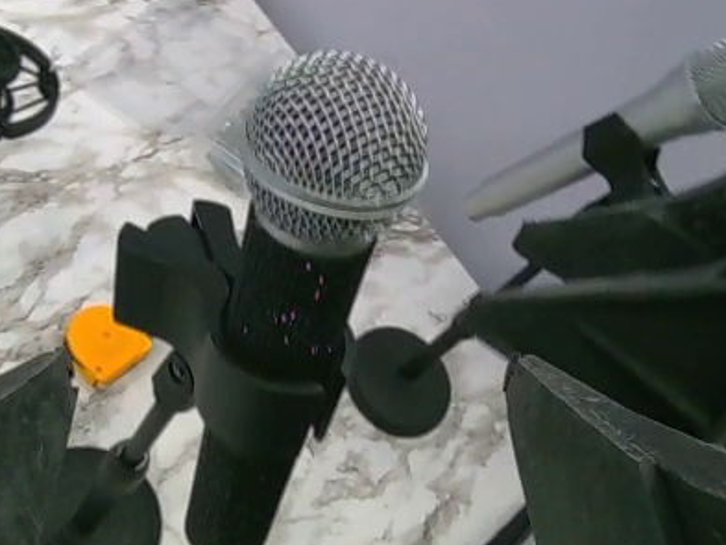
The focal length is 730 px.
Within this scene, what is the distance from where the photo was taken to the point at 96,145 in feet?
2.18

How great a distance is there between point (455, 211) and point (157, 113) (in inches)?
13.98

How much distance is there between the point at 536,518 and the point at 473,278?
0.74 meters

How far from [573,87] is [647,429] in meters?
0.68

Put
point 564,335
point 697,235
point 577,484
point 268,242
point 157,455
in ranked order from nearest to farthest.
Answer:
point 577,484 < point 268,242 < point 564,335 < point 697,235 < point 157,455

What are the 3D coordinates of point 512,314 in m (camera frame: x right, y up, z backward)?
(0.048, -0.014, -0.236)

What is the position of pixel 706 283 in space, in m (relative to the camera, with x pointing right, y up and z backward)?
(0.095, -0.003, -0.206)

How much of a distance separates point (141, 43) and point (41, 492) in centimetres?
72.3

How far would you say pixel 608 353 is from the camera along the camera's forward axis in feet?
0.73

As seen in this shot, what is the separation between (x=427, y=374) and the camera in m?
0.69

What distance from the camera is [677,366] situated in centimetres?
21.9

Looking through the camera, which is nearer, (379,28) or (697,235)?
(697,235)

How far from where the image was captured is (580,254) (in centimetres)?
31.1

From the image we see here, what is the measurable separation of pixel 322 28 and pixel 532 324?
749 millimetres

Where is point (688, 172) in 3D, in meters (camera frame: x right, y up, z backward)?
(0.298, 0.092, -0.682)

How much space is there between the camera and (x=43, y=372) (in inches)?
5.21

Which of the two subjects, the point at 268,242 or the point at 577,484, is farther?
the point at 268,242

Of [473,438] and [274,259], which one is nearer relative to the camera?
[274,259]

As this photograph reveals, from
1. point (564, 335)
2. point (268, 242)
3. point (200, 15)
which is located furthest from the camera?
point (200, 15)

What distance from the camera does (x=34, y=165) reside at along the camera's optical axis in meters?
0.62

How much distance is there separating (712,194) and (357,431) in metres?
0.41

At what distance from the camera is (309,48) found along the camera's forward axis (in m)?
0.92

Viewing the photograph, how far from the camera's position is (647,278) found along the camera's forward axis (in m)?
0.22
